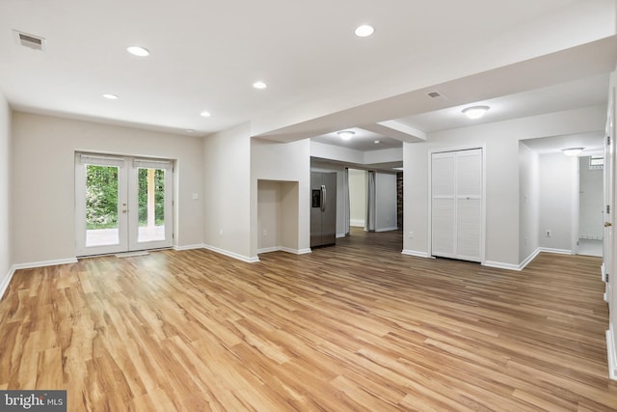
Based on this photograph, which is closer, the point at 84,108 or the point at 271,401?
the point at 271,401

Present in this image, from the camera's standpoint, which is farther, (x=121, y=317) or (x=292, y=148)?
(x=292, y=148)

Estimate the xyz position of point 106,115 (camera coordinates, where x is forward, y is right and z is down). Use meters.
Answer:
(5.06, -3.53, -1.58)

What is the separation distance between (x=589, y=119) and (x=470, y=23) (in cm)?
347

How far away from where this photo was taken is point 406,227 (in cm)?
630

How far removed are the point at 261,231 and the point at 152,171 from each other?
2.81m

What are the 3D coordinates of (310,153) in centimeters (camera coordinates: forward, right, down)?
(735, 6, -132)

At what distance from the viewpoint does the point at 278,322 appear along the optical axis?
2.85 meters

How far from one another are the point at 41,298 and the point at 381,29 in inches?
186

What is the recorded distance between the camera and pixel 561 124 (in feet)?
14.8

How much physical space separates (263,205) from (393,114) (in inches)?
144

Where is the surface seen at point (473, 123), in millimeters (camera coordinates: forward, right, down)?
(5293, 3020, -1497)

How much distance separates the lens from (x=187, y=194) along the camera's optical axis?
22.2 feet

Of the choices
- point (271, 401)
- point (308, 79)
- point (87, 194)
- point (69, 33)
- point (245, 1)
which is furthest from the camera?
point (87, 194)

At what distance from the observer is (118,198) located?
19.8 feet

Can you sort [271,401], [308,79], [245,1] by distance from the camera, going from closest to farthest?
[271,401]
[245,1]
[308,79]

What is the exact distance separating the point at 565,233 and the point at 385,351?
652cm

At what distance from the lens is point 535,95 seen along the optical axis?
3.78 meters

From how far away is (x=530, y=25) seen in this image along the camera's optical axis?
2277mm

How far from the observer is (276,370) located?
2049 millimetres

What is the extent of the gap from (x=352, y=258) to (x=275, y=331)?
3.53m

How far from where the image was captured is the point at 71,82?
363 cm

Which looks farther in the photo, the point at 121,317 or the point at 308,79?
the point at 308,79
